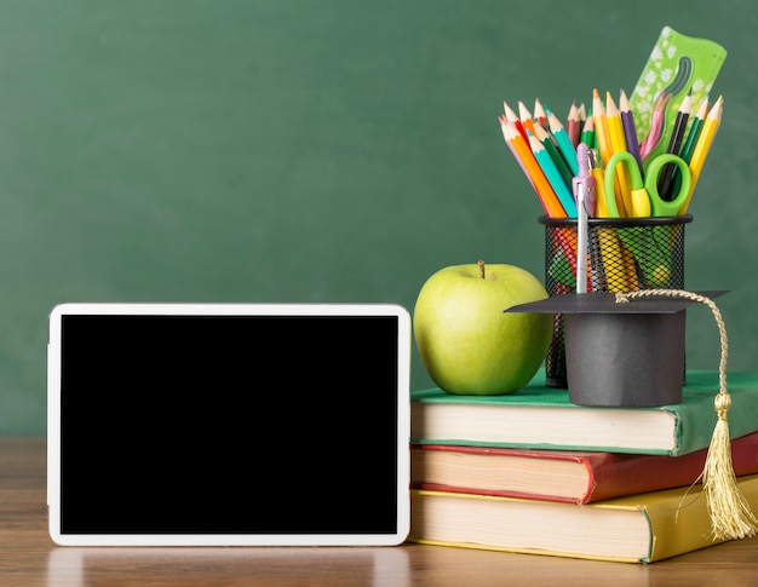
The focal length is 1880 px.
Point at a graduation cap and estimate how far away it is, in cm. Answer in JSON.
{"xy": [620, 346], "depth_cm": 105.0}
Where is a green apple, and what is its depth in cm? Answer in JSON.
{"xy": [481, 328], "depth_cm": 109.6}
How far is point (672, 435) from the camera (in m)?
1.043
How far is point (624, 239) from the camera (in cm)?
112.6
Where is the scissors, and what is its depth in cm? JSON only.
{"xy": [648, 207], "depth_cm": 112.8}
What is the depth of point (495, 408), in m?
1.077
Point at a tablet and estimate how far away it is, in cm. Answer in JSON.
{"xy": [229, 424], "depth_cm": 108.5}
